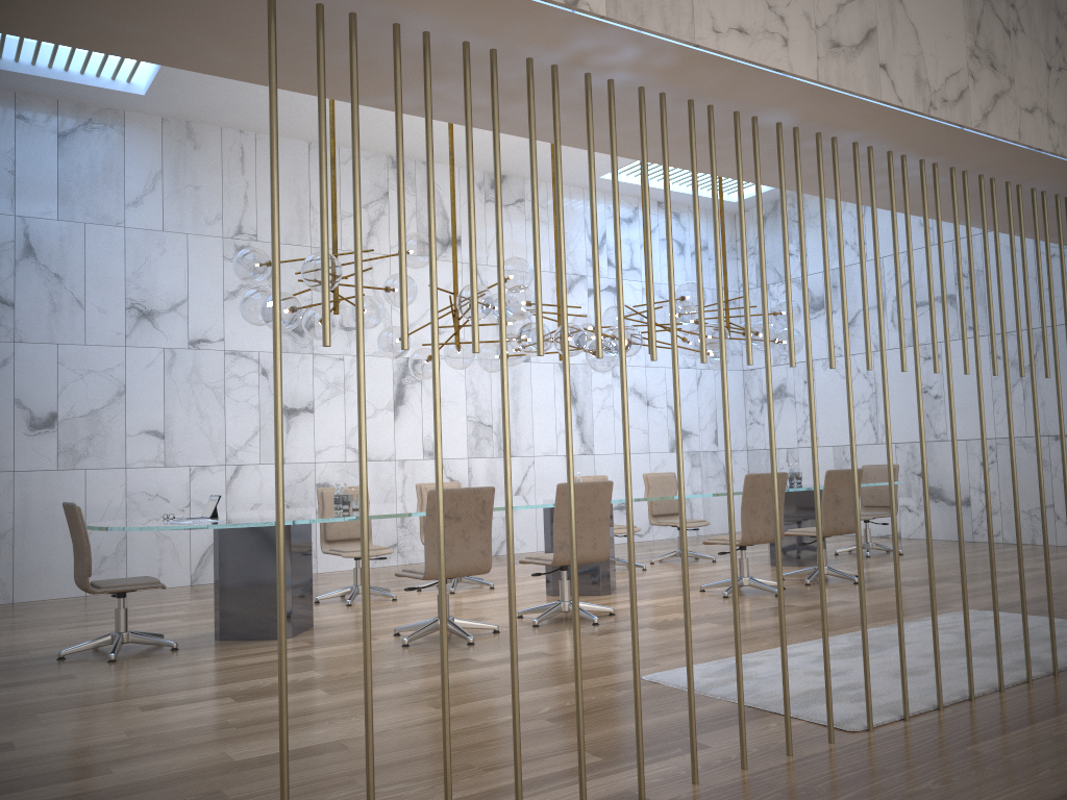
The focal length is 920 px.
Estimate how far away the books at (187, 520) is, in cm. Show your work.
Endpoints: (172, 521), (208, 520)
Real size ≈ 23.6 cm
Apparent size = √((208 - 172)² + (521 - 520)²) = 36 px
Distance = focal length · real size / apparent size = 920 · 23.6 / 36 = 603.1 cm
